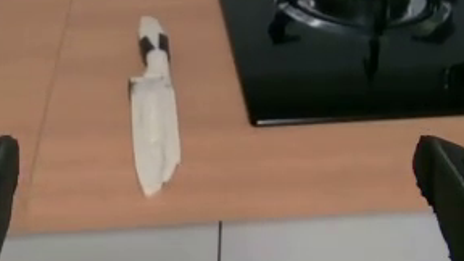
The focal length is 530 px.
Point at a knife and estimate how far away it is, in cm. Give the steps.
Location: (153, 97)
Endpoints: (131, 107), (174, 103)
Apparent size = √((174 - 131)² + (107 - 103)²) = 43 px
True size ≈ 3.9 cm
Depth = focal length × true size / apparent size = 530 × 3.9 / 43 = 48.1 cm
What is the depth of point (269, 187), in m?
0.405
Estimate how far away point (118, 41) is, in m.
0.576
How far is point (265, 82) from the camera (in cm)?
50.3
